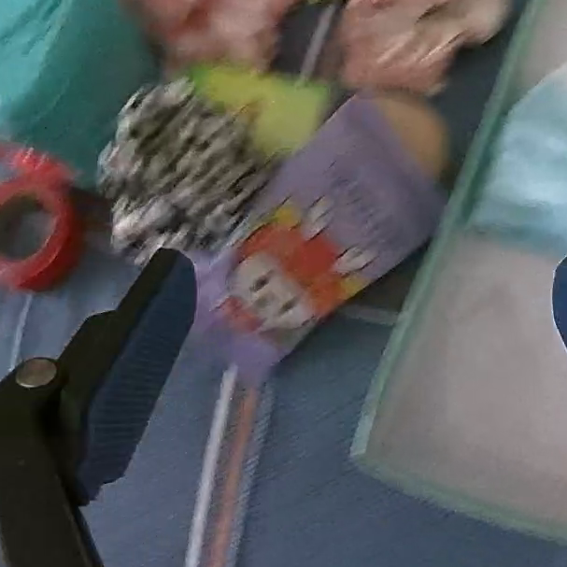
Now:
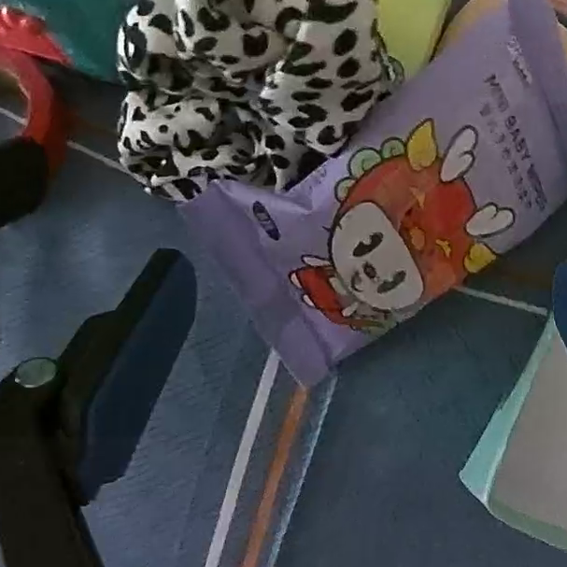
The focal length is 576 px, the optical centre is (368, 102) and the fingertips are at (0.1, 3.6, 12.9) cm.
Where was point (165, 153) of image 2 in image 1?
[146, 235]
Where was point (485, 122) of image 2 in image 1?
[336, 193]
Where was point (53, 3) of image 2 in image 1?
[57, 147]
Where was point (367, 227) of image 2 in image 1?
[257, 271]
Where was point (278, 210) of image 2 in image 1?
[202, 265]
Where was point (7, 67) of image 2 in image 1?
[34, 192]
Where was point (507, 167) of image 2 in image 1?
[360, 222]
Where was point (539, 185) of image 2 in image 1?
[389, 232]
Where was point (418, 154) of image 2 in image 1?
[285, 221]
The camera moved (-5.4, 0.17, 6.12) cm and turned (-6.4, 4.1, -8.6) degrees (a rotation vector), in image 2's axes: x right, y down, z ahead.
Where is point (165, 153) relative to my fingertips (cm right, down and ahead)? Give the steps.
In image 1: (146, 235)
Lens distortion: too large to triangulate
Estimated depth ≈ 14.4 cm
Right of the camera ≈ -5.3 cm
Down from the camera ≈ 1.3 cm
From the fingertips = (right, down, depth) - fingertips = (-5.3, 1.3, 14.4) - (0.1, 3.6, 12.9) = (-5.4, -2.3, 1.5) cm
Between the fingers? no
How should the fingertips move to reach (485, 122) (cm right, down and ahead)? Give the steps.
In image 1: (336, 193)
Lens distortion: small
Corrected for the turn = (336, 193) rotated by (6.4, -4.1, 8.6) degrees = (287, 120)
Parallax in x = 287 - 485 = -198 px
Pixels from centre = 287 - 368 = -81 px
Depth = (focal length × move right - pixels from centre × move ahead) / parallax = (576 × (-5.4) - (-81) × 6.12) / (-198) = (-3110.4 - (-495.72)) / (-198) = -2614.68 / (-198) = 13.2 cm
Right of the camera = (x - centre x) × depth / focal length = (485 - 368) × 13.2 / 576 = 2.7 cm
Down from the camera = (y - centre y) × depth / focal length = (122 - 102) × 13.2 / 576 = 0.5 cm
From the fingertips = (right, down, depth) - fingertips = (2.7, 0.5, 13.2) - (0.1, 3.6, 12.9) = (2.6, -3.1, 0.3) cm
Between the fingers? no
